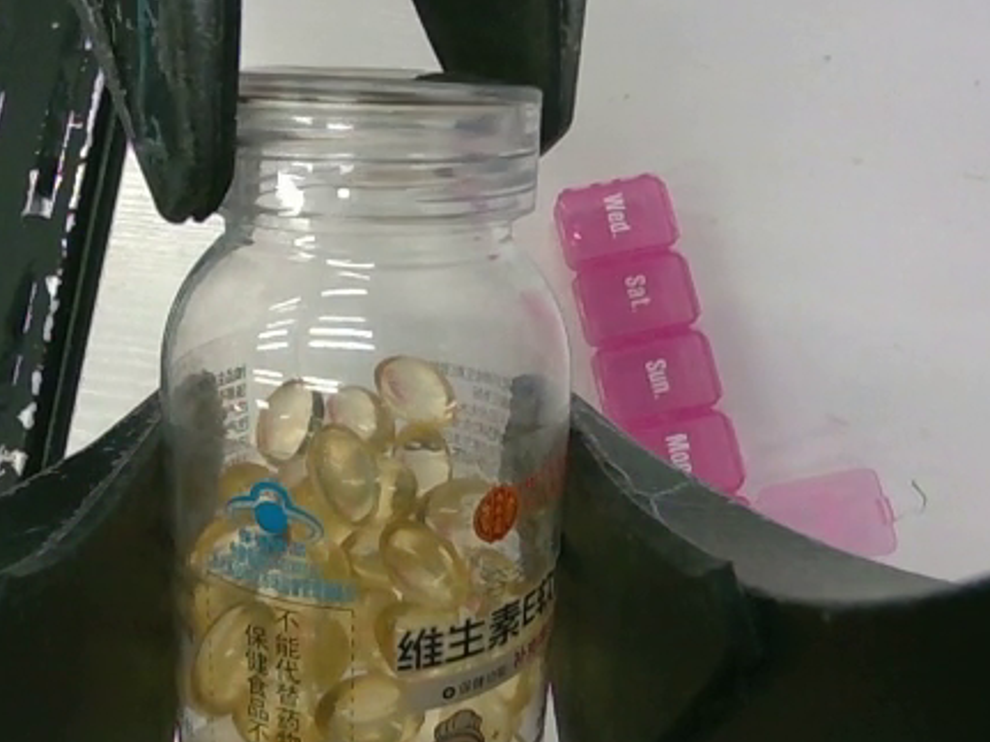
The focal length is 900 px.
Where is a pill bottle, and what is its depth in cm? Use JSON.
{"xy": [366, 389], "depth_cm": 9.1}
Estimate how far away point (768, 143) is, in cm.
34.3
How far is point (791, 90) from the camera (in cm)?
34.7
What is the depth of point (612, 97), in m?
0.349
